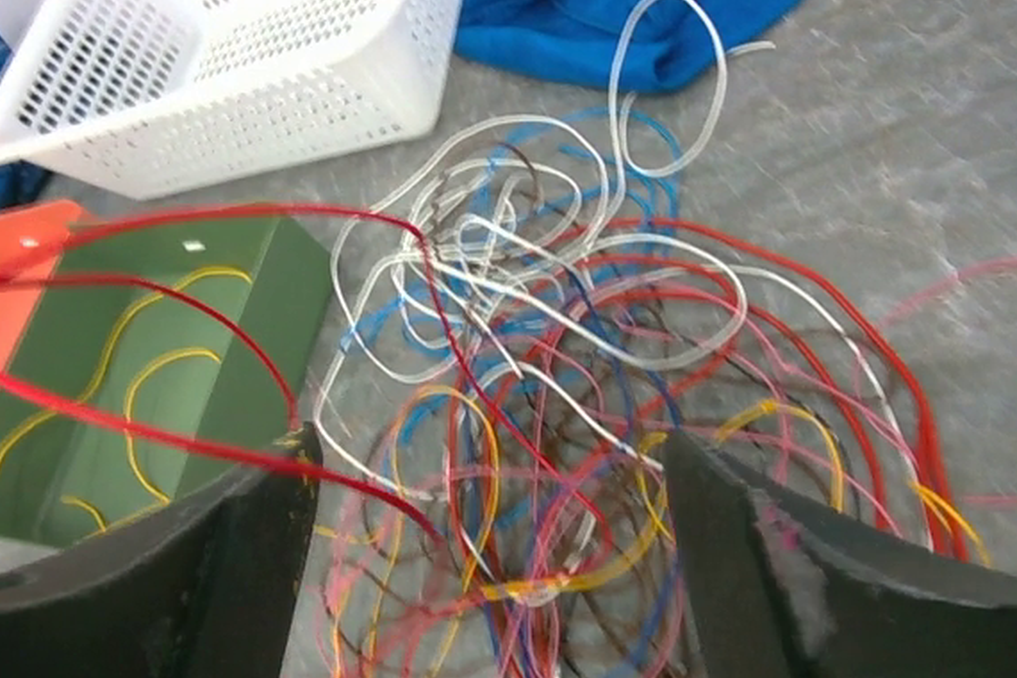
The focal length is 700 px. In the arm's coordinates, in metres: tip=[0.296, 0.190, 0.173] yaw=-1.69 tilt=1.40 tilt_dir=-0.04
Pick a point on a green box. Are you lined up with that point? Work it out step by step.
Green box: pixel (229, 402)
Where the gripper would land if lowered vertically: (659, 582)
Error right in the picture ≈ -0.194 m
Error up in the picture ≈ 0.094 m
Picture right, in the arm's axes = (cos(yaw), sin(yaw)) = (cos(-1.69), sin(-1.69)) = (-0.119, -0.993)
Picture up, in the arm's axes = (-sin(yaw), cos(yaw)) = (0.993, -0.119)
Move = error right × picture right + error up × picture up = -0.194 × (-0.119, -0.993) + 0.094 × (0.993, -0.119) = (0.116, 0.181) m
New position = tip + move = (0.296, 0.190) + (0.116, 0.181) = (0.412, 0.371) m
Distance to move = √(0.116² + 0.181²) = 0.215 m
Lined up (within 0.02 m)? 0.215 ≥ 0.02, so no
